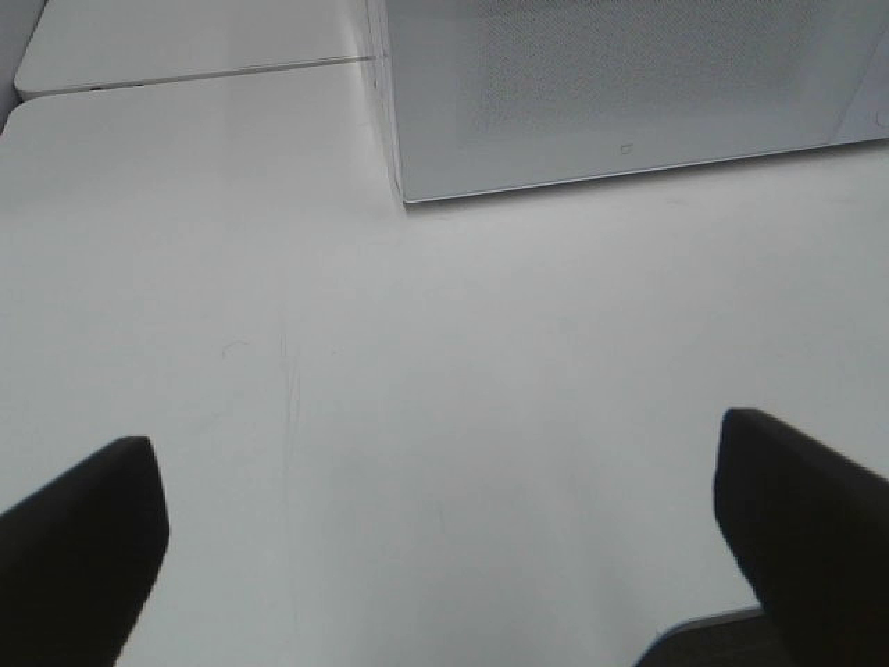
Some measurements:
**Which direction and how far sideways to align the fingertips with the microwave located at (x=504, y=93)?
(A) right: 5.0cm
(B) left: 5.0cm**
A

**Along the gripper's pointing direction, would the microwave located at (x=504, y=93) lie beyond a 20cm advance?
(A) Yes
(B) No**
A

